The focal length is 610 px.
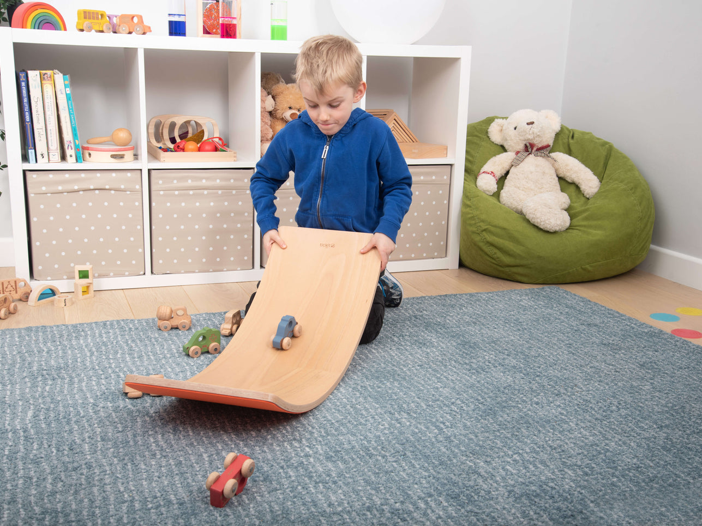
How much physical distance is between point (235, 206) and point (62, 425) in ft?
3.04

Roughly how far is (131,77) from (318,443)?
1280 mm

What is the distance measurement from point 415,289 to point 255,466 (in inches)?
40.3

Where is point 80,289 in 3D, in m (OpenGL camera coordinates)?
(-0.72, -0.07, -1.61)

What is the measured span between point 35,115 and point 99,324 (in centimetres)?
60

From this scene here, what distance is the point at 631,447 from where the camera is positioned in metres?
0.97

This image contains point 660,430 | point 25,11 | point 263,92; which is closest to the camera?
point 660,430

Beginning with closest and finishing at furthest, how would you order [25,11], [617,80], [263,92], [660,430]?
1. [660,430]
2. [25,11]
3. [263,92]
4. [617,80]

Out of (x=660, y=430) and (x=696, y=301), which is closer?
(x=660, y=430)

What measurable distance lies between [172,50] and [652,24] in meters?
1.58

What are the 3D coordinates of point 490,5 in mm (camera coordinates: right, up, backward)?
(517, 954, -2270)

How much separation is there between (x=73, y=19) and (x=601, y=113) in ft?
5.99

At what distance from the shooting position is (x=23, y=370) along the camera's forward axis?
3.79 ft

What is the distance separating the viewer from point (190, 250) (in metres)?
1.77

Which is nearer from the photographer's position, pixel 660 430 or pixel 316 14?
pixel 660 430

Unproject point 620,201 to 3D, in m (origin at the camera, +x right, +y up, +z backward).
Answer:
(0.84, 0.19, -1.91)

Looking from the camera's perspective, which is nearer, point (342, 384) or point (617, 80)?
point (342, 384)

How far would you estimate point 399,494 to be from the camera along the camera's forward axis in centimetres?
83

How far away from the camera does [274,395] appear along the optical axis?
35.0 inches

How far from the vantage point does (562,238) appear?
6.10 ft

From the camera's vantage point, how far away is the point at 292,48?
1.73 meters

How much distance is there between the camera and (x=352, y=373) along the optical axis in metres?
1.21

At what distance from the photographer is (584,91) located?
2.36 m
